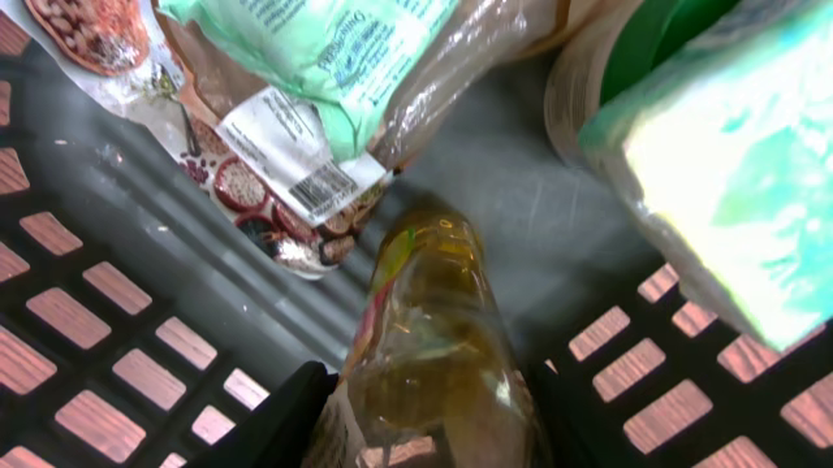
Forward gap along the tool axis between gripper tips and the white barcode sticker at pixel x=319, y=182 in centimetres? roughly 7.2 centimeters
Figure out the distance from the fingertips to the green-and-white package at pixel x=729, y=169. (in centimetres) roughly 7.4 centimeters
what correction lines the end effector up with the white barcode sticker at pixel x=319, y=182? horizontal and vertical
(in centimetres) 3.4 centimeters left, then 2.3 centimeters up
